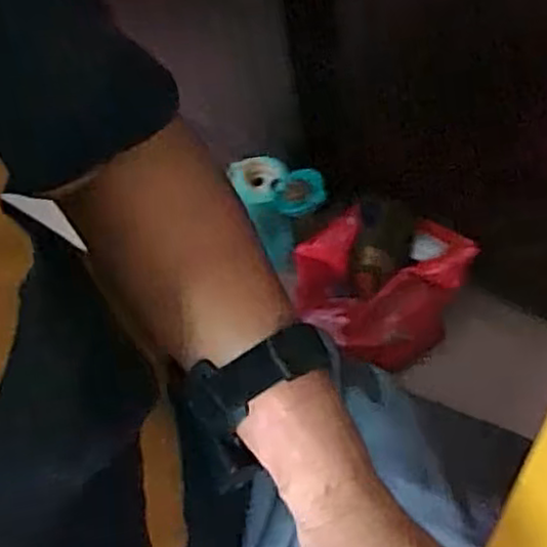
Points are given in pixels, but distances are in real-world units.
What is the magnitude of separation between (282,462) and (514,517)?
159 mm

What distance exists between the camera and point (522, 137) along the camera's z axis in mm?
742

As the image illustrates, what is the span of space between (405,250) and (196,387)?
0.573 metres

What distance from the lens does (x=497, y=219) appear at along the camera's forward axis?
81.2 centimetres

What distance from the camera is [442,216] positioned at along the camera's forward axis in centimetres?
85.0

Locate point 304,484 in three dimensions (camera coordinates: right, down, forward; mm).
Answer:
(15, 97, 331)

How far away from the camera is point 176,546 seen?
383 millimetres

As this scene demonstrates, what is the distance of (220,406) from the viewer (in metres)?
0.359

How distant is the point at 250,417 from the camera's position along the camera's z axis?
351mm

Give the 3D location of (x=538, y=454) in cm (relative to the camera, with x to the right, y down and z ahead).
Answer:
(15.9, 10.9, 41.3)

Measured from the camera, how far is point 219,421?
36.1 centimetres

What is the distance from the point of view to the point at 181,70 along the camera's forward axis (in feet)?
2.673

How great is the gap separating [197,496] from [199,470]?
0.017m

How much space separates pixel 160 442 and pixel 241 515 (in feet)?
0.397

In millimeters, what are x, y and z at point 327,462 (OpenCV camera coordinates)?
(26, 87, 331)

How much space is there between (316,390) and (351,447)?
0.103 ft

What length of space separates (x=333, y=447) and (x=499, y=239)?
558 mm

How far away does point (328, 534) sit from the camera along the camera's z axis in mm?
318
